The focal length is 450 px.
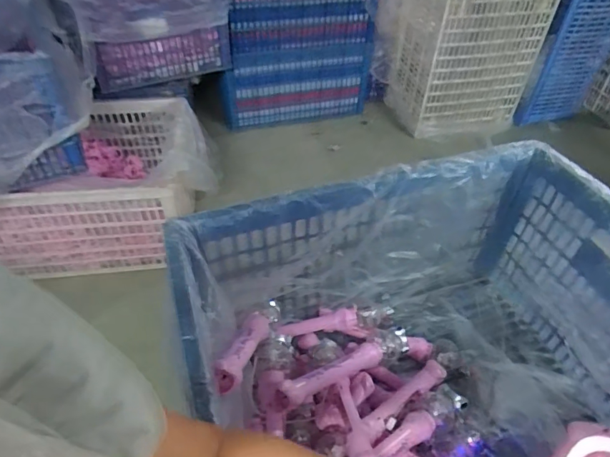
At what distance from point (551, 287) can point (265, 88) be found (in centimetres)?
168.9

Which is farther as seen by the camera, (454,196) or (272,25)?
(272,25)

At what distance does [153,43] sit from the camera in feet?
5.905

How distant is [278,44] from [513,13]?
1086 millimetres

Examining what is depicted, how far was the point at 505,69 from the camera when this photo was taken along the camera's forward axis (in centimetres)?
226.1

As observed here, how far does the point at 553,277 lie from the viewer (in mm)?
1009

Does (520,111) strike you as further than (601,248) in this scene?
Yes

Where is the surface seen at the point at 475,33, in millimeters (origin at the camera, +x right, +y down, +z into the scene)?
(797, -907, 2074)

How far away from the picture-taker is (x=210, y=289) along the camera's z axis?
0.757 meters

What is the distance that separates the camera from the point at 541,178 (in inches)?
39.15

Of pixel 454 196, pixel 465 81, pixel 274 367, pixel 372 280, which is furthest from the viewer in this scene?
pixel 465 81

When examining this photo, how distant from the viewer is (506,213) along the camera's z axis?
109.8 centimetres

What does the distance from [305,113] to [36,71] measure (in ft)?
4.712

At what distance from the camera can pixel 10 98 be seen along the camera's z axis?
46.91 inches

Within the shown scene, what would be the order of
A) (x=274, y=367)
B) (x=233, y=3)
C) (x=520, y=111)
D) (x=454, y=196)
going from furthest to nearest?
(x=520, y=111) → (x=233, y=3) → (x=454, y=196) → (x=274, y=367)

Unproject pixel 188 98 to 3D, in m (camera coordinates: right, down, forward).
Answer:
(-0.493, -0.550, 1.918)

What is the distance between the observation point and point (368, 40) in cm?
233.0

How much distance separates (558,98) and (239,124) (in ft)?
5.834

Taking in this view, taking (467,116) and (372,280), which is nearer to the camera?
(372,280)

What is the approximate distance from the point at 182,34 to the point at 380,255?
126.4 centimetres

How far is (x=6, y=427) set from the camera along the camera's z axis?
19.5cm

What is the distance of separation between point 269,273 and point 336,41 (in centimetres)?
170.4

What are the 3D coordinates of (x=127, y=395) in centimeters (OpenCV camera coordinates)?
(-8.8, 8.3, 22.6)
